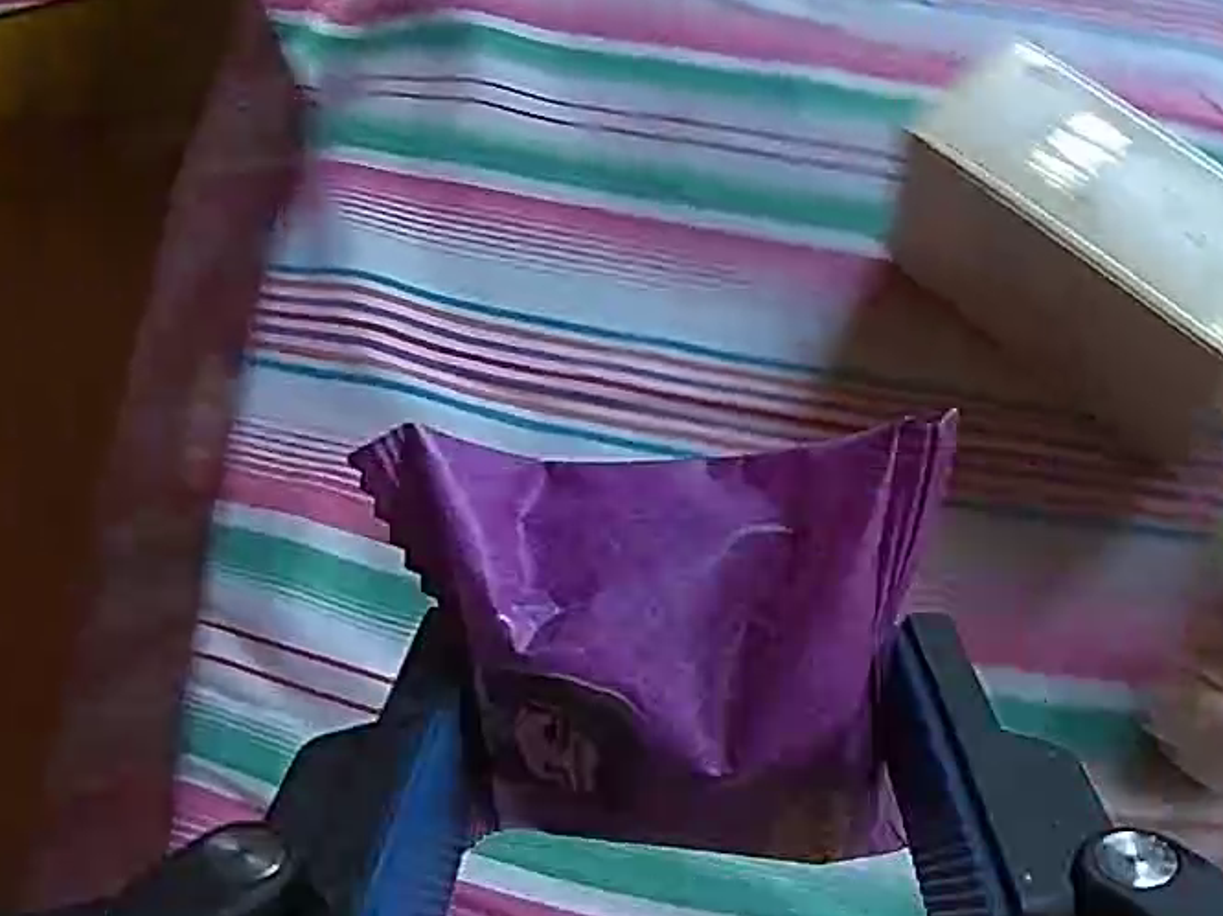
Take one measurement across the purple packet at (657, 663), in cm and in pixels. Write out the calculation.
Actual size ~ 3.7 cm
Edges: (653, 461), (661, 843)
Size in pixels = sqrt((661 - 653)**2 + (843 - 461)**2) = 382 px
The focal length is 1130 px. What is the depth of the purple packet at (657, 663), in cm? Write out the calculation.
Depth = focal length * actual size / size in pixels = 1130 * 3.7 / 382 = 10.9 cm
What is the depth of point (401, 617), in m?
0.253
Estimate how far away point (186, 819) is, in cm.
22.6
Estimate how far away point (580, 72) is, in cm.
35.6
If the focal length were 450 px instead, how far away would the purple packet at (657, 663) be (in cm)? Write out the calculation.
Depth = focal length * actual size / size in pixels = 450 * 3.7 / 382 = 4.4 cm
